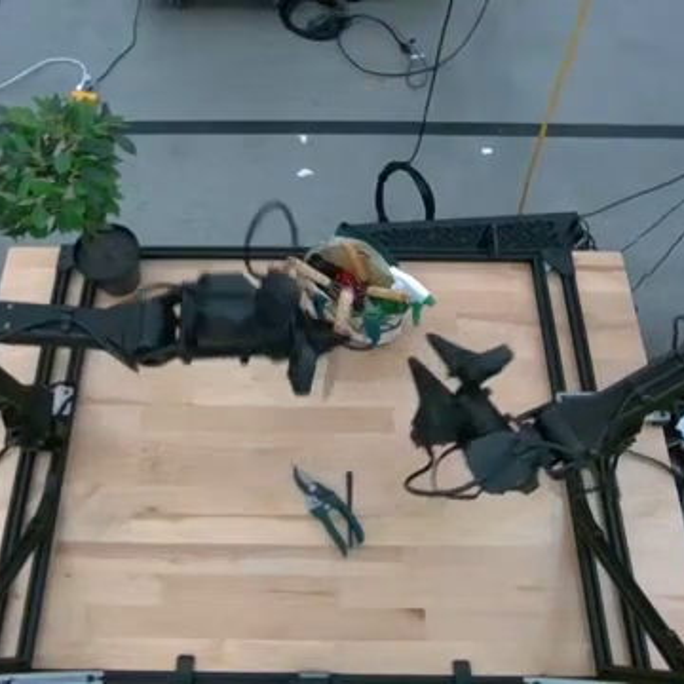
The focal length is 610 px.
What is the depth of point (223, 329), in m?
0.663
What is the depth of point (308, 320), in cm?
78.2
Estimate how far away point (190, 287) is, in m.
0.646
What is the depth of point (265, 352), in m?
0.741
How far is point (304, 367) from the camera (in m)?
0.685
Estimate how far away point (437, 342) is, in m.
0.753
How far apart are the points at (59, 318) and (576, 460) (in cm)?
59.6
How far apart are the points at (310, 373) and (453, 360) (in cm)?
17.5
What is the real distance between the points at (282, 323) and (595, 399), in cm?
36.9
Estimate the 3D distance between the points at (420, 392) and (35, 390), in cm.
57.0
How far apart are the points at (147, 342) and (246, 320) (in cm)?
12.0
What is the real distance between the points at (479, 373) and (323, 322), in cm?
21.0
